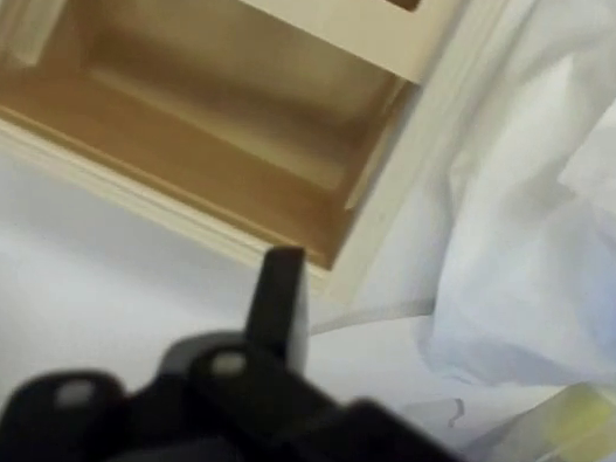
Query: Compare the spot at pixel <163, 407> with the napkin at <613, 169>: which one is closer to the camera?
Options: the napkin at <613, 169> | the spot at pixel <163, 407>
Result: the spot at pixel <163, 407>
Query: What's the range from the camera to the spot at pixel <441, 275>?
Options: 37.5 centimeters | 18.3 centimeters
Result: 37.5 centimeters
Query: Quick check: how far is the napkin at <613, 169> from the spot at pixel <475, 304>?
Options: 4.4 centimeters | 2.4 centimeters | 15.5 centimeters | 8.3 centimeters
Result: 8.3 centimeters
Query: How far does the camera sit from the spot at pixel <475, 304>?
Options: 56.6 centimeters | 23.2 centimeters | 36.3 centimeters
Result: 36.3 centimeters
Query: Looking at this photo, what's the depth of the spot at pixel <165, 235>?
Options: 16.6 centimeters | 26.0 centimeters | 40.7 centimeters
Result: 40.7 centimeters
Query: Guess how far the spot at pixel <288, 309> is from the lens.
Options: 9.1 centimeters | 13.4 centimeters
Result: 13.4 centimeters
